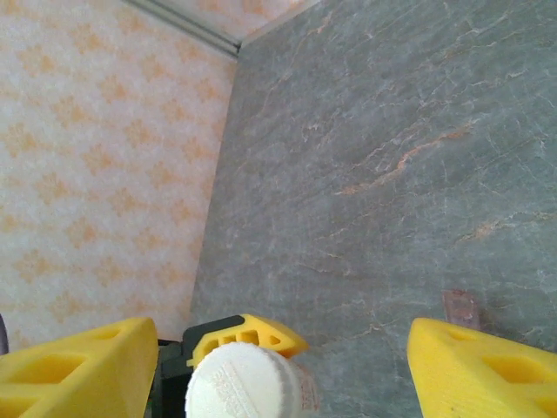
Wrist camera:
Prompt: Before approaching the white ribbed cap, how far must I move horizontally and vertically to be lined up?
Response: left 1.6 centimetres, down 4.7 centimetres

